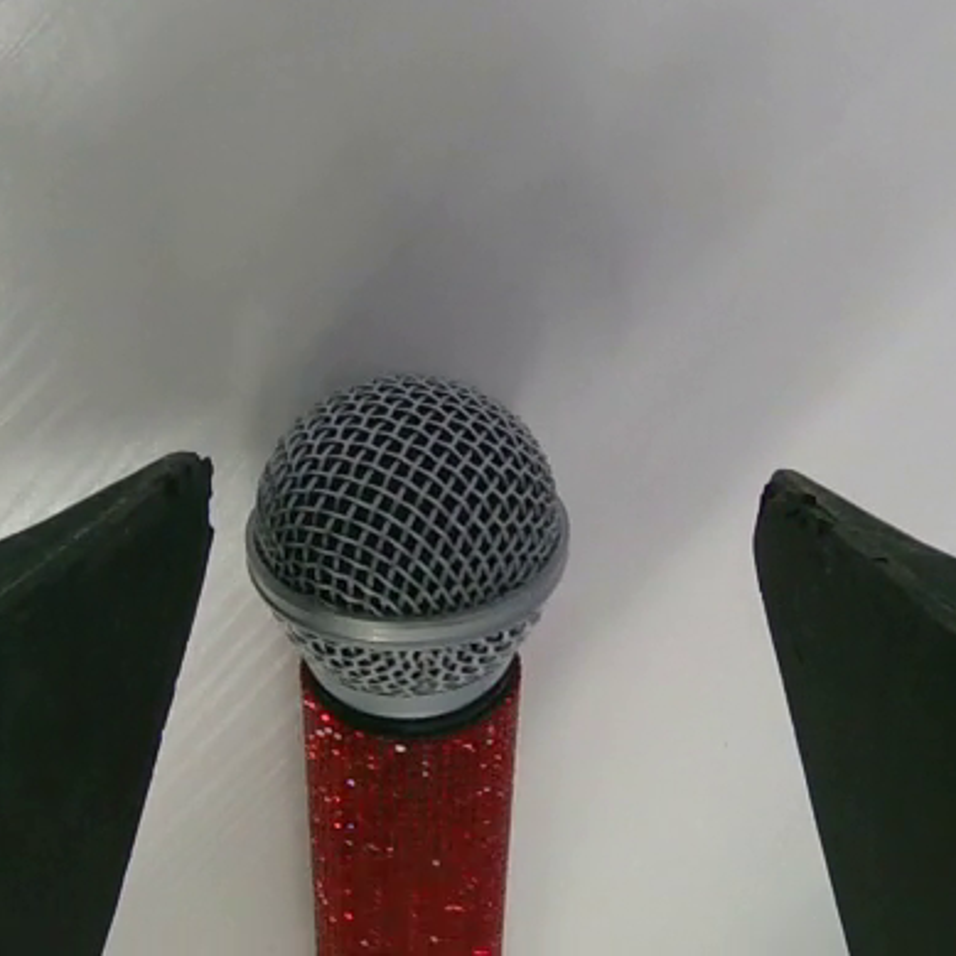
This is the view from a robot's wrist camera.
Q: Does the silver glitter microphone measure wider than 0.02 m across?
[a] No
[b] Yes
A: b
